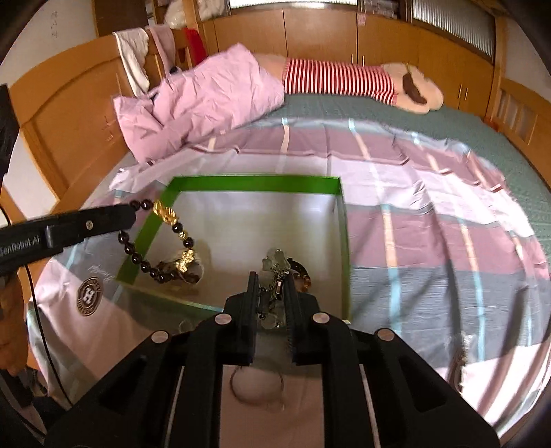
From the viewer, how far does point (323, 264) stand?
0.920ft

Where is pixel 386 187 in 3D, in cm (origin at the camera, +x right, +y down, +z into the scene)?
(22.2, -7.3, 36.8)

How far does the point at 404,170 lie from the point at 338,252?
0.922ft

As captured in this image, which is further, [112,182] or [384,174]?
[112,182]

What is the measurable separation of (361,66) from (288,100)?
1.414ft

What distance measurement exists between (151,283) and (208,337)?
9.70 inches

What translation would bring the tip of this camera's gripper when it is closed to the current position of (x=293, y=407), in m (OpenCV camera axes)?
(0.022, 0.161, 0.037)

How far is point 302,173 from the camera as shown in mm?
417

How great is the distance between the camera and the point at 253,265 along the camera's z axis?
0.955 feet

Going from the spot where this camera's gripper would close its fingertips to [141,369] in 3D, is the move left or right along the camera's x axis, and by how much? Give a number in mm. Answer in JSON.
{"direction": "left", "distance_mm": 46}

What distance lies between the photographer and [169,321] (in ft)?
0.80

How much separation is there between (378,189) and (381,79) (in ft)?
2.34

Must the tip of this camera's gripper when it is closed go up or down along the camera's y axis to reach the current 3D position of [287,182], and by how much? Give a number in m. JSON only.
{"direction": "up", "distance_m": 0.099}

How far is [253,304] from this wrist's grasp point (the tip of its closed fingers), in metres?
0.04

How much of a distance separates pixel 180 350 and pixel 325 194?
11.40 inches

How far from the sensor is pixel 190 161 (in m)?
0.48

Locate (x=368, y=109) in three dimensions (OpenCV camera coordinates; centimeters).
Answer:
(36.5, -43.9, 66.4)

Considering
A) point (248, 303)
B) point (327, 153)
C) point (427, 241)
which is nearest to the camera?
point (248, 303)

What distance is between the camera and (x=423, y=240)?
0.928ft

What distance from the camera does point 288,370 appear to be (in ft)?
0.65

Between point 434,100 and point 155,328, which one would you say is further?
point 434,100

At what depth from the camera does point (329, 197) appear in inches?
12.51

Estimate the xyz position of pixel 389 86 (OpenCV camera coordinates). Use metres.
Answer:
(0.513, -0.606, 0.678)

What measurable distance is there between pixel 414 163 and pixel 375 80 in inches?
23.06

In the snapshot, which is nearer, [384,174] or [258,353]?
[258,353]

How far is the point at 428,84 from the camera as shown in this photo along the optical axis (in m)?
0.62

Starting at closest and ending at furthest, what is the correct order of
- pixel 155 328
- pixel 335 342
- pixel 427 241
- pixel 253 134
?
pixel 335 342 < pixel 155 328 < pixel 427 241 < pixel 253 134
